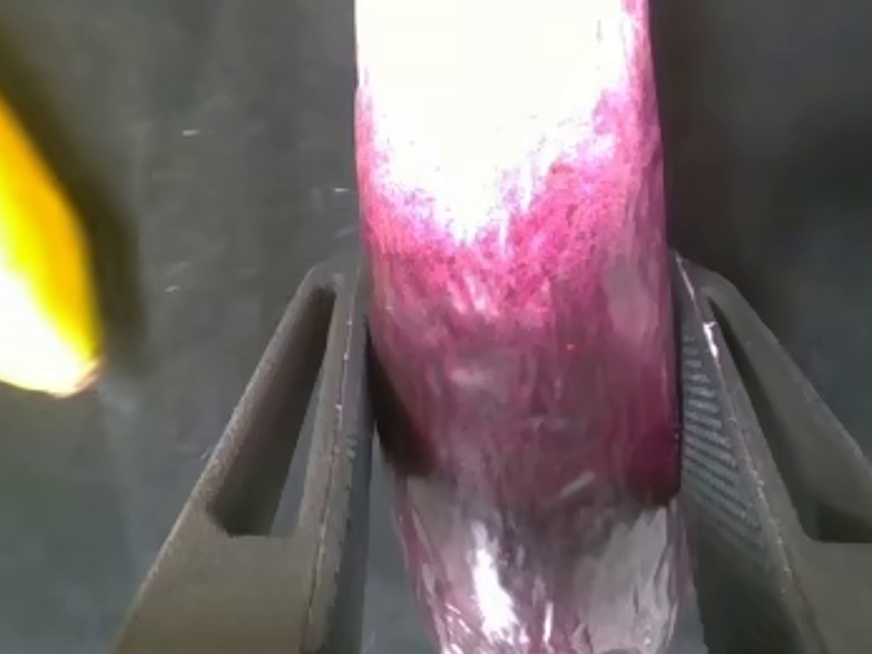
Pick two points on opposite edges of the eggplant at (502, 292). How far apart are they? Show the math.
Real size: about 3.7 cm
Opposite edges: (371, 301), (669, 281)
Apparent size = sqrt((669 - 371)^2 + (301 - 281)^2) = 299 px
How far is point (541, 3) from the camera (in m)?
0.085
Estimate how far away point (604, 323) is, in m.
0.097
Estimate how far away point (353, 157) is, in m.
0.128
